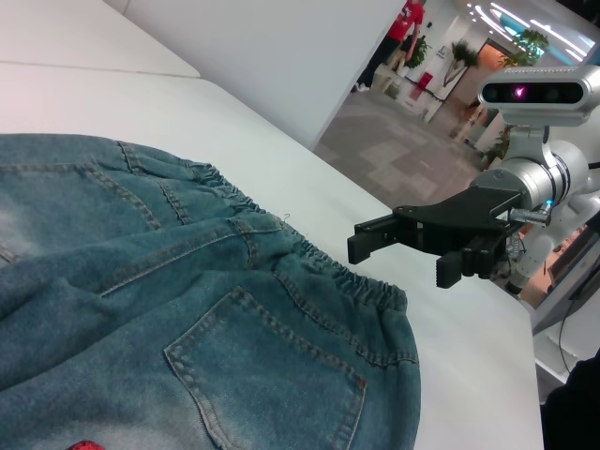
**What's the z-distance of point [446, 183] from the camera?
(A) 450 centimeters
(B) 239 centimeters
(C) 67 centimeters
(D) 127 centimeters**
(A)

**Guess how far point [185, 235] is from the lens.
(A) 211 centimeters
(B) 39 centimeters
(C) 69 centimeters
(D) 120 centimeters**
(B)

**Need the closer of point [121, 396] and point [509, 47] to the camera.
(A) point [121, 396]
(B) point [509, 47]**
(A)

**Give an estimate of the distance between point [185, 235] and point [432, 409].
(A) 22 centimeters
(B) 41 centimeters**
(A)

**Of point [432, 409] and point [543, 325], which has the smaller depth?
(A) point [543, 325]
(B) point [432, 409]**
(B)

